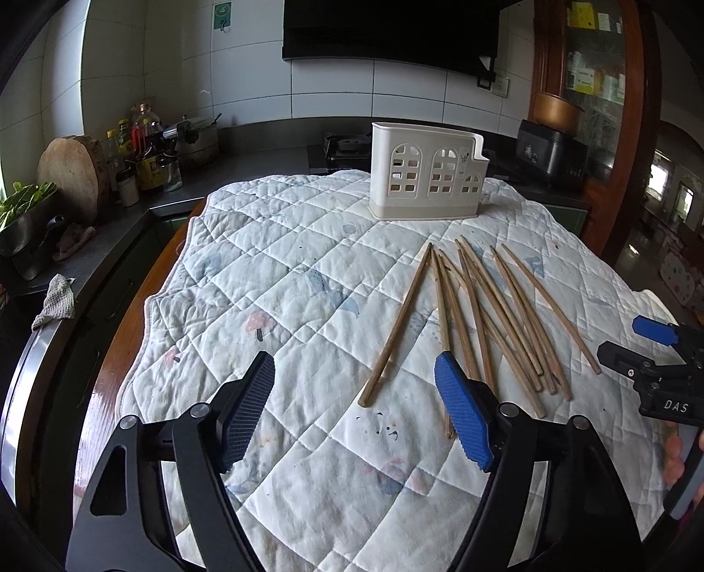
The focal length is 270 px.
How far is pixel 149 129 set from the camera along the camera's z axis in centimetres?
53.7

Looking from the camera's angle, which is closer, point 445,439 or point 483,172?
point 445,439

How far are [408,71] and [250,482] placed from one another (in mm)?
1286

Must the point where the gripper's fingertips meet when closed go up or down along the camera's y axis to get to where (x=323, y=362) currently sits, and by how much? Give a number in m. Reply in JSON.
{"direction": "down", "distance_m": 0.027}

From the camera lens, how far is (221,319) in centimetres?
24.1

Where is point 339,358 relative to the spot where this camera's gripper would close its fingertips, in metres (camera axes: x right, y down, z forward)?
(-0.013, 0.025, 0.082)

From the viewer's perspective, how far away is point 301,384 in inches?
7.58

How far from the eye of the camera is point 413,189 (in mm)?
381

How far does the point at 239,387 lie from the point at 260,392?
0.045ft

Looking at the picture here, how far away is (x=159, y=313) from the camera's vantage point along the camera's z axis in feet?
0.747

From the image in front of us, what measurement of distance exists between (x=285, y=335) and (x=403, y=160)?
0.280 meters

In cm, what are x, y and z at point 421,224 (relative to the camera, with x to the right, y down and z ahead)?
(10.1, -9.2, 39.9)

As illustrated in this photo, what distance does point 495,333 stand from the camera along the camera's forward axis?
22.8cm

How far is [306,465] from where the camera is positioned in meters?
0.144

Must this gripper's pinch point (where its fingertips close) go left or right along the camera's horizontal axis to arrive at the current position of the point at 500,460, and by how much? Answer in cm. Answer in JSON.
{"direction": "right", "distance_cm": 3.7}

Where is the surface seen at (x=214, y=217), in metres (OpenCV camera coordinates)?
(-0.224, -0.108, 0.383)

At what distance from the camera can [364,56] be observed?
2.469 ft

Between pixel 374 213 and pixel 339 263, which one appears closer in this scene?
pixel 339 263

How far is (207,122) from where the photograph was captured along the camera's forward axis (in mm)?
728

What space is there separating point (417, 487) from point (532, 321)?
0.206 m

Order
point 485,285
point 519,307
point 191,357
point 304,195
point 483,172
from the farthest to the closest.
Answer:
1. point 304,195
2. point 483,172
3. point 485,285
4. point 519,307
5. point 191,357

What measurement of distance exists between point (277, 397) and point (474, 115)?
136.5 centimetres

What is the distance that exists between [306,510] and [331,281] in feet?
0.716

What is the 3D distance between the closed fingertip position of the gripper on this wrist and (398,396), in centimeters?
7.9

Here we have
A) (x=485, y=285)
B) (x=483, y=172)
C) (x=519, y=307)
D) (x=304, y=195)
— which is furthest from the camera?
(x=304, y=195)

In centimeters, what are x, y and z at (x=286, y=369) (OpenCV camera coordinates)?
(-5.4, 6.7, 20.2)
